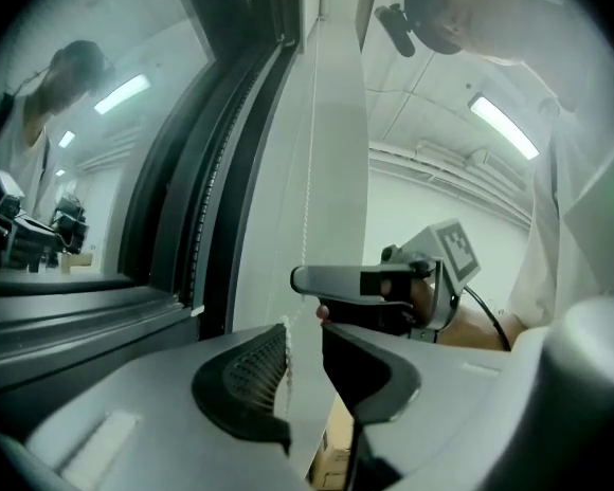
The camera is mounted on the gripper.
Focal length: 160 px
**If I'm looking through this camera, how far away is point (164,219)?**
Estimated at 20.9 centimetres.

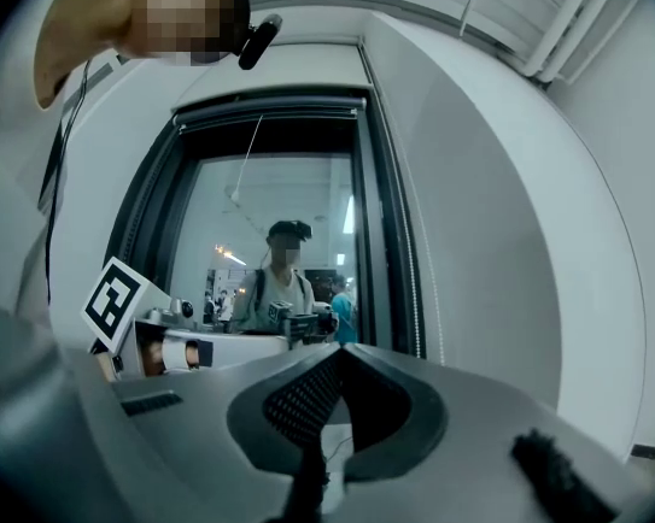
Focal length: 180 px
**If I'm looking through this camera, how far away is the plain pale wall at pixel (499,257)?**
Estimated at 13.2 centimetres.

